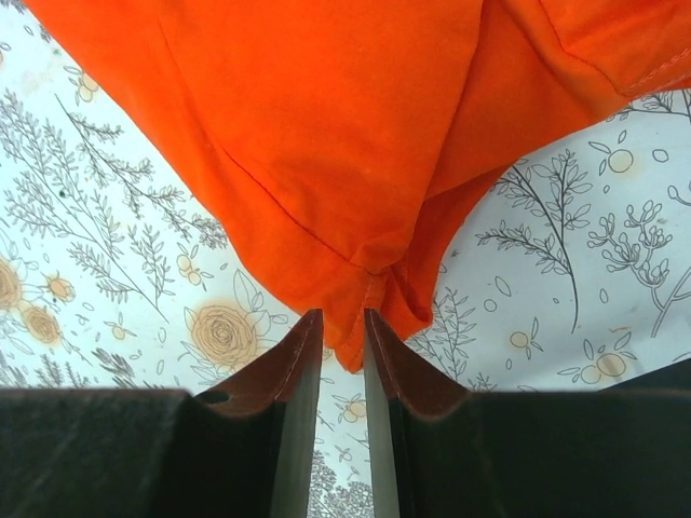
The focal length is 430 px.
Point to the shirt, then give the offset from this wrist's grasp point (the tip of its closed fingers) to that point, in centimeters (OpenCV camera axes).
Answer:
(324, 162), offset (-0.8, -6.1, 2.8)

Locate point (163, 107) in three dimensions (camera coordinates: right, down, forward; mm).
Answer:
(-86, -74, 198)

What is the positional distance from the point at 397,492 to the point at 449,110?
14.0 cm

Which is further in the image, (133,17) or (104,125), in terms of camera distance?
(104,125)

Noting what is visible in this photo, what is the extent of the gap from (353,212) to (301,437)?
0.106 meters

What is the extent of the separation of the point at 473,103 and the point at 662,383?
0.130 m

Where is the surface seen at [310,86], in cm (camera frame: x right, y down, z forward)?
(-1.5, -7.4, 17.7)

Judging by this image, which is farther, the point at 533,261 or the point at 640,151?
the point at 533,261

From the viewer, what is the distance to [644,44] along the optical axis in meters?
0.138

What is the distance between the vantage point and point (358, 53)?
0.558ft

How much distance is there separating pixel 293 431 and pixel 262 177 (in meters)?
0.128

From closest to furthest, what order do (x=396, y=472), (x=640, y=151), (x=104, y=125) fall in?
1. (x=396, y=472)
2. (x=640, y=151)
3. (x=104, y=125)

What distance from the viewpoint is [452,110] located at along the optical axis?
6.43 inches

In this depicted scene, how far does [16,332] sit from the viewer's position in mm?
297

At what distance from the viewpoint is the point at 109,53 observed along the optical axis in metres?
0.196

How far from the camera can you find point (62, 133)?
0.233 m

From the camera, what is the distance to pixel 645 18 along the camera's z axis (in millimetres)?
138

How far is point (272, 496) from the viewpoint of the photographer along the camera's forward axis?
0.226 feet
